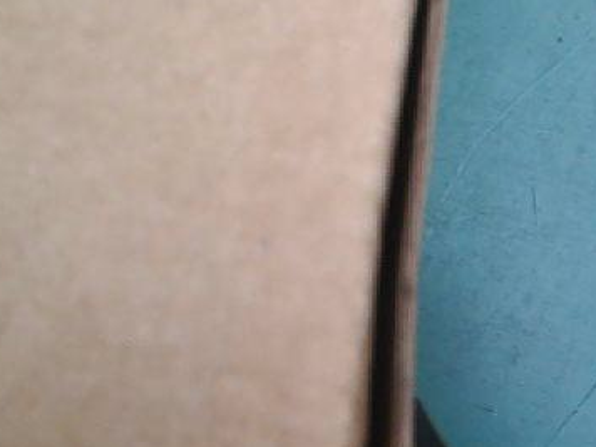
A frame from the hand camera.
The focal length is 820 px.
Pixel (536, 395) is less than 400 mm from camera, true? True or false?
true
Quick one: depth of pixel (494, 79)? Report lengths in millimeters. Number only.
263
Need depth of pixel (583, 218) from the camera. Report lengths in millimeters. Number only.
247
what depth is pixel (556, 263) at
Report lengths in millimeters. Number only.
246
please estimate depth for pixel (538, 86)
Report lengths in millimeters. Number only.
260
